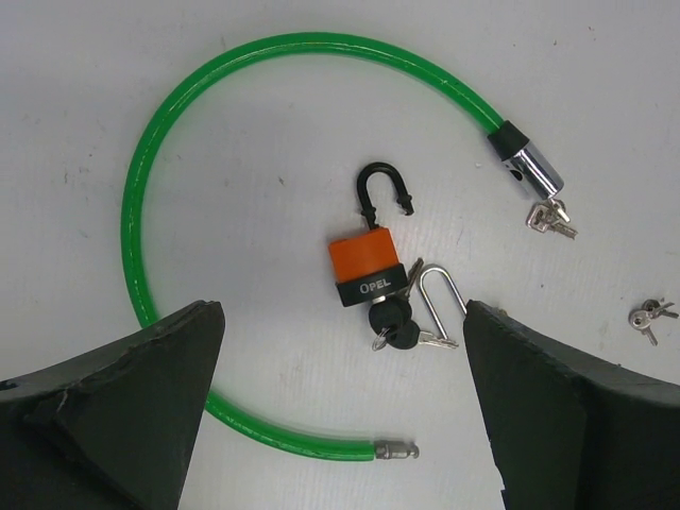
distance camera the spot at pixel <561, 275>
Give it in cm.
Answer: About 30.7 cm.
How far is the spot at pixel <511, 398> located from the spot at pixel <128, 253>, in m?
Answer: About 0.239 m.
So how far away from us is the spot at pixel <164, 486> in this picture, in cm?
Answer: About 10.4 cm.
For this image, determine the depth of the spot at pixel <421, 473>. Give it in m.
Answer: About 0.317 m.
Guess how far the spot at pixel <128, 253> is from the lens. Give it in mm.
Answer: About 260 mm.
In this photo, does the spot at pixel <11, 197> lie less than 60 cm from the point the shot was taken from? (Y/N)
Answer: Y.
